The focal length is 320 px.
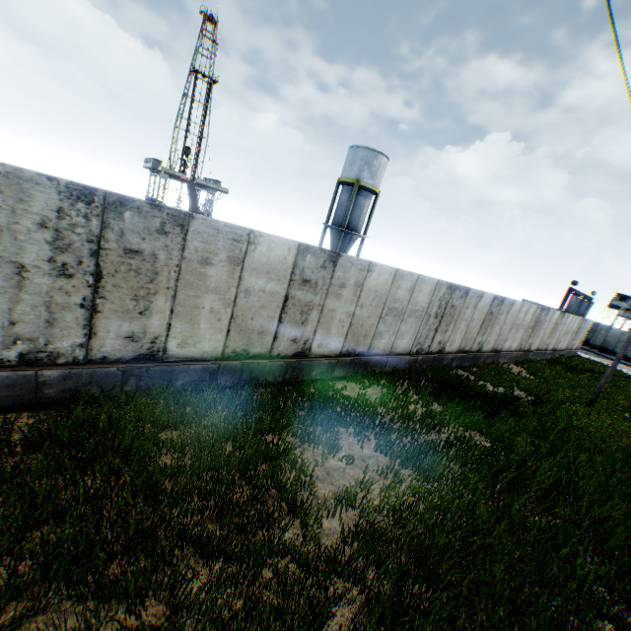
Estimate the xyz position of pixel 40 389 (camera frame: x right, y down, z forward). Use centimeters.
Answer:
(-452, 123, 520)

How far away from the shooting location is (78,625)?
9.88 ft

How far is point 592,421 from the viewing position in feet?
39.5

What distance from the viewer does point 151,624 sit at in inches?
116

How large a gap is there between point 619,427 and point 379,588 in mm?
13803

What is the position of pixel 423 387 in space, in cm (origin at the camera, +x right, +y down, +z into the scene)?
(357, 240, 1043)

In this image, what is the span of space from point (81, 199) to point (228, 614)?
223 inches

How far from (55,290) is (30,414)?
196 cm

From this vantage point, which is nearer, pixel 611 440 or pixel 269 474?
pixel 269 474

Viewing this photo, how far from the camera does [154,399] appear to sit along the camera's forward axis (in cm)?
646

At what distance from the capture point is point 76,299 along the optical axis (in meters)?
5.05

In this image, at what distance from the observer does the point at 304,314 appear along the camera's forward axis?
26.2 feet

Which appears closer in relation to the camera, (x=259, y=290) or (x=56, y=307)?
(x=56, y=307)

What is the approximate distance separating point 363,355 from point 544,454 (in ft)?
17.5

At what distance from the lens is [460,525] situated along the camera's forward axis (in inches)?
208

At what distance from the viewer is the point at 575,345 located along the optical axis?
91.8ft

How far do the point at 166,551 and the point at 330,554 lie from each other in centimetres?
202

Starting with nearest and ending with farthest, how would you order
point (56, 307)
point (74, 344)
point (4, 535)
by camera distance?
point (4, 535), point (56, 307), point (74, 344)

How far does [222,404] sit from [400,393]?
5.38 metres

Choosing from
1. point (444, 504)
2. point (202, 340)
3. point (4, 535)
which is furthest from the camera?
point (202, 340)

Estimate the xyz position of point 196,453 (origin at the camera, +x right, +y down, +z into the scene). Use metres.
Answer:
(-1.88, 2.18, 4.99)

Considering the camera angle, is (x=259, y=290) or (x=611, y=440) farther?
(x=611, y=440)

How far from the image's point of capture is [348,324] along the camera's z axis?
30.0 feet
